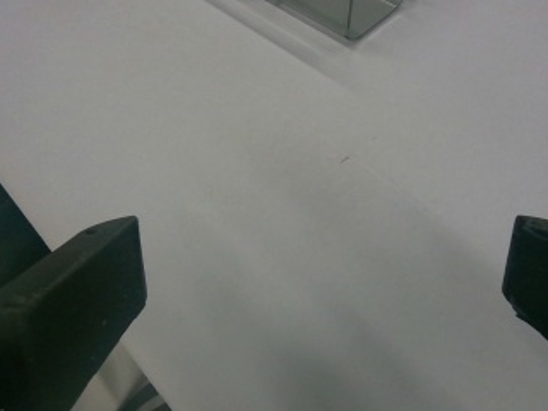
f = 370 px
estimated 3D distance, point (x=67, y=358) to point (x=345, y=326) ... 4 inches
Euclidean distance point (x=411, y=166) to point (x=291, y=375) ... 4 inches
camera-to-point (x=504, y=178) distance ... 6 inches
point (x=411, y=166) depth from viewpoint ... 7 inches
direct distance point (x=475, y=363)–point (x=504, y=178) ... 3 inches
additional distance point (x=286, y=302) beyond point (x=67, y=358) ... 3 inches
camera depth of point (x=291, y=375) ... 5 inches
